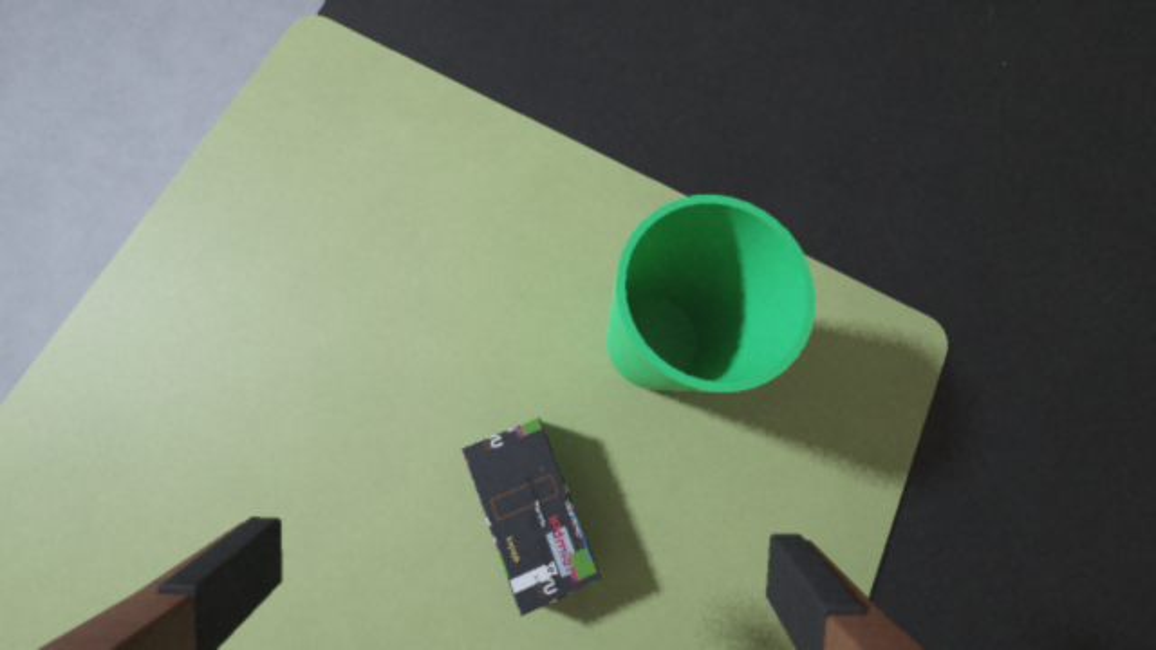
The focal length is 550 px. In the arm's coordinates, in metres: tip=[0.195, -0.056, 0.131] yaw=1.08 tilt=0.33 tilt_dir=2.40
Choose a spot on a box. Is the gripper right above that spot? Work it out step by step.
Box: at (530, 515)
Going straight down, the gripper lands at: (525, 508)
Offset right in the picture ≈ 0.002 m
Offset up in the picture ≈ -0.002 m
Picture right, in the arm's axes = (cos(yaw), sin(yaw)) = (cos(1.08), sin(1.08)) = (0.471, 0.882)
Picture up, in the arm's axes = (-sin(yaw), cos(yaw)) = (-0.882, 0.471)
Move = offset right × picture right + offset up × picture up = 0.002 × (0.471, 0.882) + (-0.002) × (-0.882, 0.471) = (0.003, 0.001) m
Target = tip + move = (0.195, -0.056) + (0.003, 0.001) = (0.198, -0.055) m
Length of the move = √(0.003² + 0.001²) = 0.003 m
Lined up (within 0.02 m)? 0.003 < 0.02, so yes
